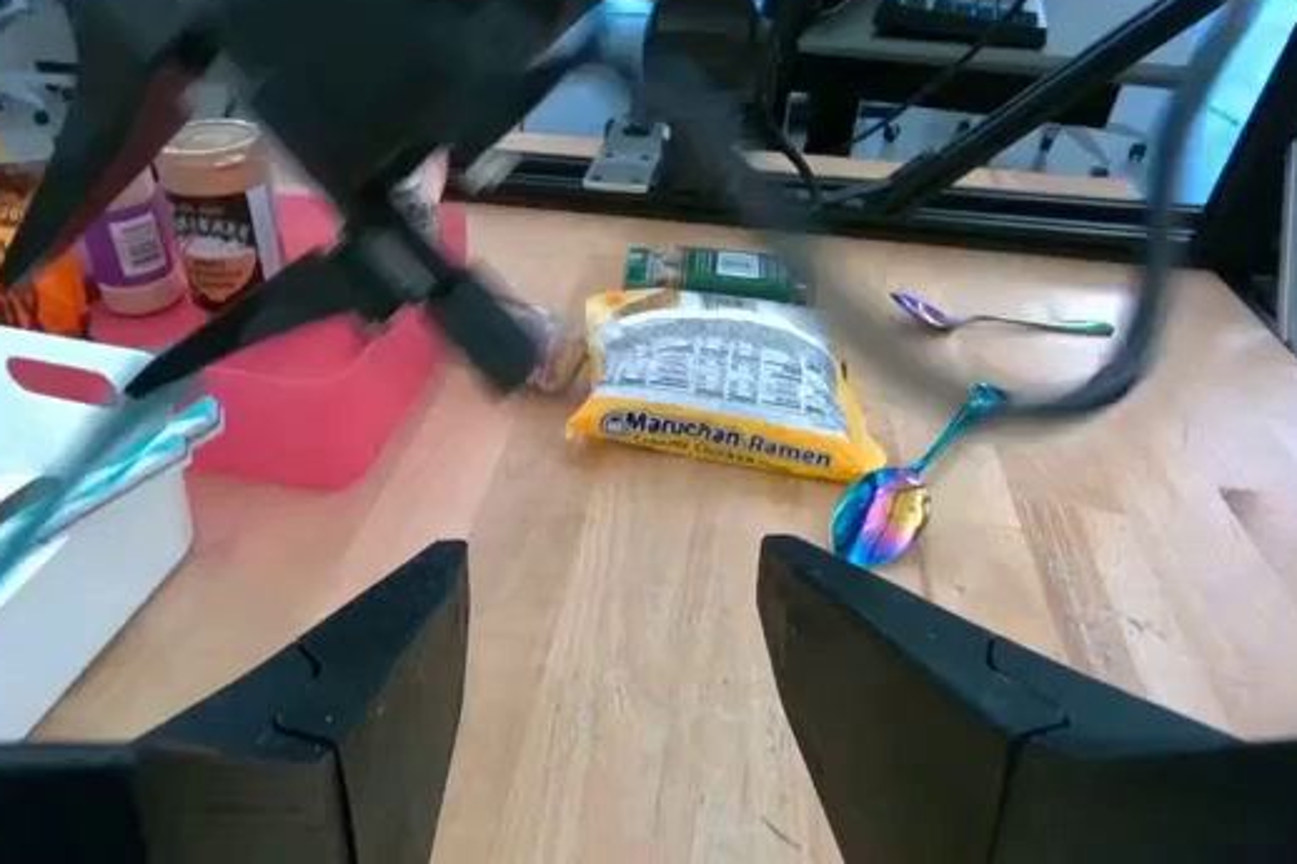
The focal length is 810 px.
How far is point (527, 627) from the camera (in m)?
0.311
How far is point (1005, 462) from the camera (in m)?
0.387
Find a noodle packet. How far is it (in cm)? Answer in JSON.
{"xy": [722, 386], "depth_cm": 37.6}
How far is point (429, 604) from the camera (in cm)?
8.3
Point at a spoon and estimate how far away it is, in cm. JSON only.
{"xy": [885, 504], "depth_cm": 33.7}
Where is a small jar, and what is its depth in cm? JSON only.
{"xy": [133, 266], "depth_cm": 48.3}
